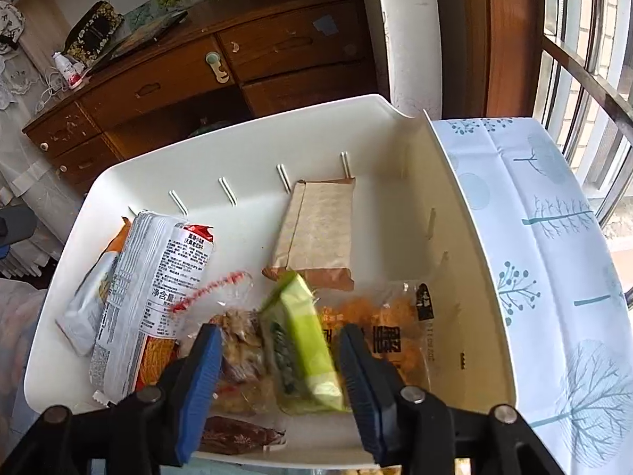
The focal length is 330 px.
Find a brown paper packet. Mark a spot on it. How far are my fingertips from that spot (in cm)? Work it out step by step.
Where the fingertips would meet: pixel (282, 337), depth: about 12.9 cm
Brown paper packet: pixel (321, 227), depth: about 24.5 cm
Ahead = object depth - fingertip depth = 24.5 - 12.9 = 11.6 cm
Right of the fingertips: about 3.1 cm
Down from the fingertips: about -5.2 cm
Total distance = sqrt(ahead^2 + right^2 + down^2) = sqrt(11.6^2 + 3.1^2 + (-5.2)^2) = 13.1 cm
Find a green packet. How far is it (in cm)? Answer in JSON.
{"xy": [305, 349], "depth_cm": 11.0}
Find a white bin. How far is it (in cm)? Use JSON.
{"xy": [225, 136], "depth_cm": 26.6}
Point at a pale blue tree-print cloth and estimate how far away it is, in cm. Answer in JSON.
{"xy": [544, 253], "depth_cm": 20.1}
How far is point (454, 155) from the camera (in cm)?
28.3
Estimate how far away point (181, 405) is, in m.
0.071
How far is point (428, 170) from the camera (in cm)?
21.4
